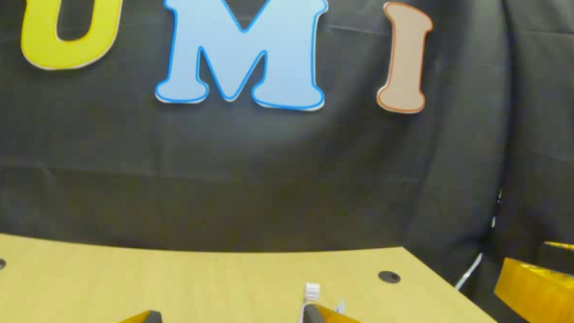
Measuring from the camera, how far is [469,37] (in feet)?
1.941

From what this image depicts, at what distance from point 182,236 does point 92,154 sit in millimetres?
276

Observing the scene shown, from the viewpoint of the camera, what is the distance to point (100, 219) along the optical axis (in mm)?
557

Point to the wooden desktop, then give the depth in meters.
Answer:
[196,293], 0.499 meters

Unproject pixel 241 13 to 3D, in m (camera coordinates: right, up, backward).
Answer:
(-0.072, 0.320, -0.520)

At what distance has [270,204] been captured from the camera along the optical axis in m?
0.641

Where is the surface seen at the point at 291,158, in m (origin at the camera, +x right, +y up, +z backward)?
(0.010, 0.008, -0.634)

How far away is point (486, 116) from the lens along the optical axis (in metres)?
0.625

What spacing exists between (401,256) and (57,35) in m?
0.972

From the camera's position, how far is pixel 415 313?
0.473 m

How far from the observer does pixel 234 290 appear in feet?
1.718

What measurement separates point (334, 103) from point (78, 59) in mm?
528

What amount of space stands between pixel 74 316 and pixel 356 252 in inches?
25.18

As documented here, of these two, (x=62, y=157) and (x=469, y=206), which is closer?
(x=62, y=157)

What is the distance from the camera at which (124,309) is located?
0.415 meters

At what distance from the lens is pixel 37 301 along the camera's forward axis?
14.22 inches

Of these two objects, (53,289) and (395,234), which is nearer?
(53,289)
